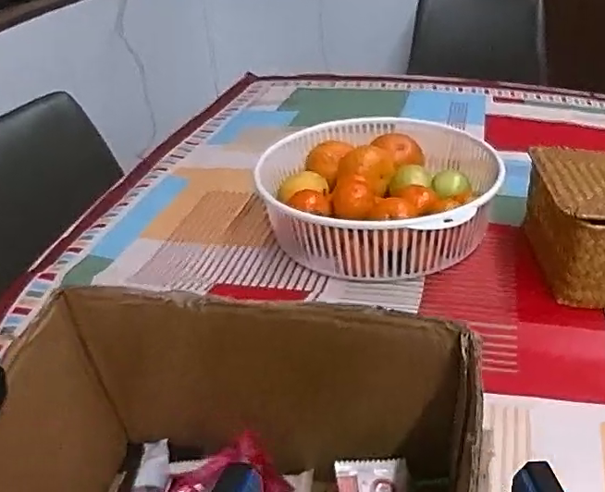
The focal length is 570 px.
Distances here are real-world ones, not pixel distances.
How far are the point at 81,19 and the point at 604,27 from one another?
1916 millimetres

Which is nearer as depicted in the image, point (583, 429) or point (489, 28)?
point (583, 429)

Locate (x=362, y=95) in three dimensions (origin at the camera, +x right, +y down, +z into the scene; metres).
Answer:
(0.103, -0.276, 1.016)

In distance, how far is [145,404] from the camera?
0.346 metres

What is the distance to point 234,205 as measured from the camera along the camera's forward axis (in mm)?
689

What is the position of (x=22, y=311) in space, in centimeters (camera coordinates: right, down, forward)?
(-29.3, 5.8, 54.2)

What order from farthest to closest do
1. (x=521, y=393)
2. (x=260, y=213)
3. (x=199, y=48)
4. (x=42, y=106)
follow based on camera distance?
(x=199, y=48) → (x=42, y=106) → (x=260, y=213) → (x=521, y=393)

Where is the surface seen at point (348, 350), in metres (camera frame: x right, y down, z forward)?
(0.022, 0.051, 0.275)

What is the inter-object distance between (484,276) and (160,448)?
0.341 m

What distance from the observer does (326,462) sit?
0.329 metres

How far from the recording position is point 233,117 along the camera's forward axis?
969 mm

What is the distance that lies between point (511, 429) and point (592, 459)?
0.208ft

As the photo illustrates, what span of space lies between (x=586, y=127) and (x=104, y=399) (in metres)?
0.833

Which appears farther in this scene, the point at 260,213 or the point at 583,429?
the point at 260,213

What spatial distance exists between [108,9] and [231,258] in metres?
1.155

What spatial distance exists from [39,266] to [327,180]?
344mm

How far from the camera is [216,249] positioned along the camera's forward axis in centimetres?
61.1

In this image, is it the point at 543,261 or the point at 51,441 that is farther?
the point at 543,261

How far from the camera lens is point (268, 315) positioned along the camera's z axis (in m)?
0.278

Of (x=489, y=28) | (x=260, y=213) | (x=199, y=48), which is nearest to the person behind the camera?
(x=260, y=213)

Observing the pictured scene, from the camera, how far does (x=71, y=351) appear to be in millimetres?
319

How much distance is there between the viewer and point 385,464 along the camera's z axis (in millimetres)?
292

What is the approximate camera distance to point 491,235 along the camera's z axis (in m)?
0.585
